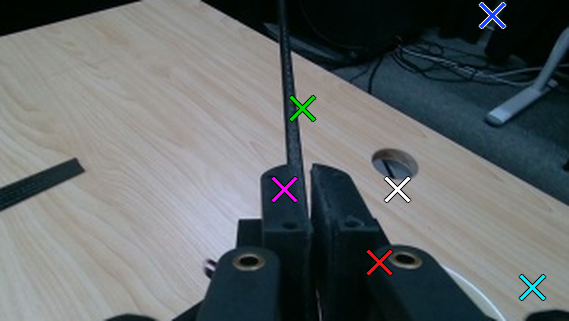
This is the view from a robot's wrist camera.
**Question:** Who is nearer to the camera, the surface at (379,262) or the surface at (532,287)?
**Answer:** the surface at (379,262)

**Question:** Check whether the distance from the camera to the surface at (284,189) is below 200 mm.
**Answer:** yes

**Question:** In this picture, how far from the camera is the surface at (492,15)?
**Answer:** 2005 mm

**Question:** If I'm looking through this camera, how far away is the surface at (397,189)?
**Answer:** 399 mm

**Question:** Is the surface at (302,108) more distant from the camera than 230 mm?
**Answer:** yes

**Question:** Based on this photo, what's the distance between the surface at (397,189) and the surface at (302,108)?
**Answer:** 159 mm

